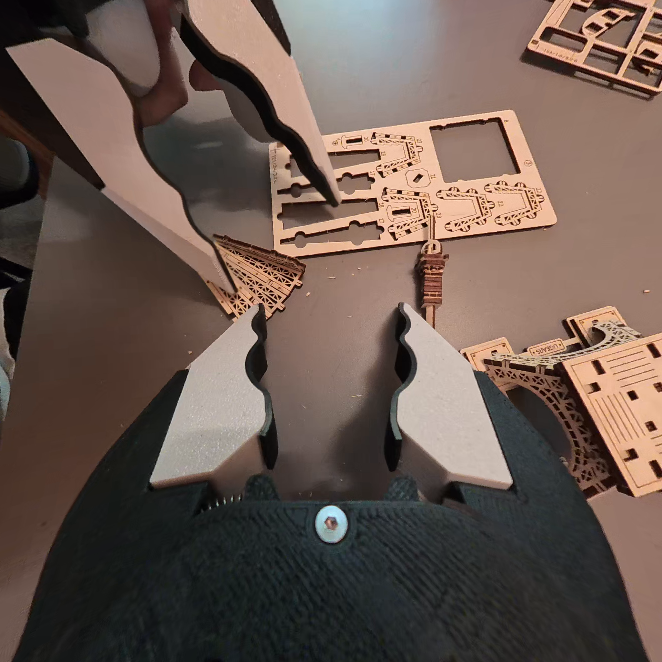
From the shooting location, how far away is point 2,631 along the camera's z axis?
0.400ft

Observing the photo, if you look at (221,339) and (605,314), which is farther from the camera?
(605,314)

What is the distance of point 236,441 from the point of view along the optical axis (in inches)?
2.67

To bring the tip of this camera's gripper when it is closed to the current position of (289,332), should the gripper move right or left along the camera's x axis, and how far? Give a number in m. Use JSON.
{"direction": "left", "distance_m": 0.023}

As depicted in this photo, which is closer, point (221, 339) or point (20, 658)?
point (20, 658)

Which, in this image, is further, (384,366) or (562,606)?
(384,366)

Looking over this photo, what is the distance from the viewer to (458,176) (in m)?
0.176

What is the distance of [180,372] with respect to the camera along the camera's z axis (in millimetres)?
89

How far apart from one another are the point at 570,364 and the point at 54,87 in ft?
0.678

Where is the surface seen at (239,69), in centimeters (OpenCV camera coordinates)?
(-3.9, -11.0, 11.7)

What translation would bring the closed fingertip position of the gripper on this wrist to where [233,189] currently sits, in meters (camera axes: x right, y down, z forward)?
(-0.065, -0.079, 0.031)

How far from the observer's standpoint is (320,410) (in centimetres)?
14.2

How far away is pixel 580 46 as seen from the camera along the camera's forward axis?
0.661ft

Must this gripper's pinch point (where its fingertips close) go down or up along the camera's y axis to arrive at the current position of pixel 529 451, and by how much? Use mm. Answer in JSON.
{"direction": "down", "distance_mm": 43}

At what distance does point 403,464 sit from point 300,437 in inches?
3.02

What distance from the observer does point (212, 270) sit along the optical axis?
0.136 m

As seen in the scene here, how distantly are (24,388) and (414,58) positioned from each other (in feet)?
1.097

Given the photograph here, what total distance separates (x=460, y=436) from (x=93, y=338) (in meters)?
0.192

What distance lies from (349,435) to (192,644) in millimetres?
104

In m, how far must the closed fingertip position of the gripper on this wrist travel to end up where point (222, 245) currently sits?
0.077

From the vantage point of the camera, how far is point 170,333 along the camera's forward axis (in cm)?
15.8

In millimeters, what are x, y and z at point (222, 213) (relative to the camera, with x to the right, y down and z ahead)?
(-70, -76, 179)

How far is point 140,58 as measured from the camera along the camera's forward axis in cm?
12.0

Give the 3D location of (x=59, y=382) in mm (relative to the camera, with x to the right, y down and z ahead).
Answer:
(-149, 29, 153)

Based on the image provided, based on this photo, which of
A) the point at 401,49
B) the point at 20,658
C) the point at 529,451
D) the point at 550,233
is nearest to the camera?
the point at 20,658

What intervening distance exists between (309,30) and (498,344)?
0.922 feet

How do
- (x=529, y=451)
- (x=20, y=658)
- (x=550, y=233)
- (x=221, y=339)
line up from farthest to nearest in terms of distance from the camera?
(x=550, y=233) → (x=221, y=339) → (x=529, y=451) → (x=20, y=658)
